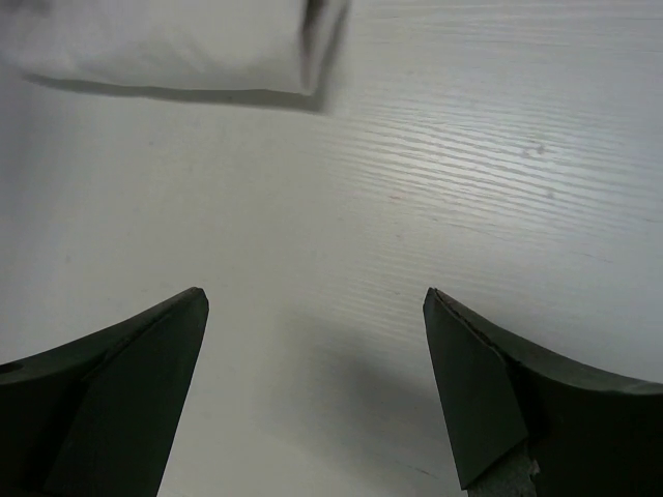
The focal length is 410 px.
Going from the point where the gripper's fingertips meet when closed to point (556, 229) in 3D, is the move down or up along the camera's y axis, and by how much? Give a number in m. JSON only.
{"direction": "up", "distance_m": 0.029}

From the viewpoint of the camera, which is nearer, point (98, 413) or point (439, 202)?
point (98, 413)

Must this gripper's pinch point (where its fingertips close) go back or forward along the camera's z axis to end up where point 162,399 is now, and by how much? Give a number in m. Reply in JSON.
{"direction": "back", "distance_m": 0.037}

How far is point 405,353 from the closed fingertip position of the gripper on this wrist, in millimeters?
93

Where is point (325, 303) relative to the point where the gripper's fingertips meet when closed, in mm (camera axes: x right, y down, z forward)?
(3, 12, 89)

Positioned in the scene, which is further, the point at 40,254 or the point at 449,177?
the point at 40,254

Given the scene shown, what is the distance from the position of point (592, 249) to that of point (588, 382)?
145mm

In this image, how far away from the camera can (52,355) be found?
8.4 centimetres

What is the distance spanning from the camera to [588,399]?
56mm

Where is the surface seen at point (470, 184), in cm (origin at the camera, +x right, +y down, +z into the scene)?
(7.1, -3.6, 20.8)

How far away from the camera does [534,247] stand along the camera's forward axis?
197 mm

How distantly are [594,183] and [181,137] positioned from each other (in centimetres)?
24.7

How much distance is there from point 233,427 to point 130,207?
17.2cm

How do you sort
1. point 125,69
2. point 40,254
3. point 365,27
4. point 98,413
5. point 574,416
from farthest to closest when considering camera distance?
point 40,254 → point 125,69 → point 365,27 → point 98,413 → point 574,416

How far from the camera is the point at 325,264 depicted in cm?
23.8

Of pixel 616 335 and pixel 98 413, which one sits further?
pixel 616 335

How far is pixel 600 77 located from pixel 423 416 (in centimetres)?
18.9

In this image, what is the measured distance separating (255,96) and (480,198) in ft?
0.495

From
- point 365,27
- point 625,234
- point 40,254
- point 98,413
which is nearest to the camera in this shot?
point 98,413

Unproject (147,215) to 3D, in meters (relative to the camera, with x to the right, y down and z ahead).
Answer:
(-0.132, -0.028, 0.289)

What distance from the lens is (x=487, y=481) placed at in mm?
92

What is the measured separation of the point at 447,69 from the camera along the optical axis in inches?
8.32

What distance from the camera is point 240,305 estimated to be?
10.24 inches

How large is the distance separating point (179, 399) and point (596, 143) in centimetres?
20.5

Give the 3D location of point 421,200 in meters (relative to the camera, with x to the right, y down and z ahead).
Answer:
(0.048, -0.029, 0.217)

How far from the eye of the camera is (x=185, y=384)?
0.428 ft

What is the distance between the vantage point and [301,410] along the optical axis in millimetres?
245
